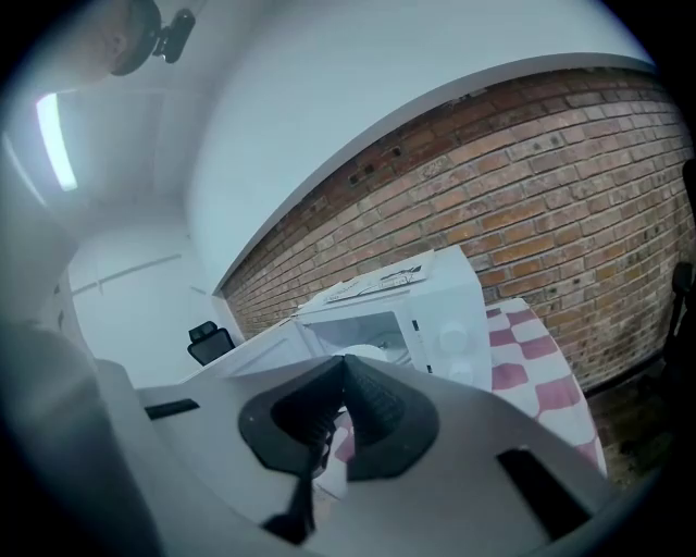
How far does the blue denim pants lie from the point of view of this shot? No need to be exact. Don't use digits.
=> not in this picture
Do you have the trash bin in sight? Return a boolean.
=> false
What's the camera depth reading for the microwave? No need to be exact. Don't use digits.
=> one hundred ninety-nine millimetres
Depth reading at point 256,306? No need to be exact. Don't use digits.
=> one thousand four hundred thirty-four millimetres
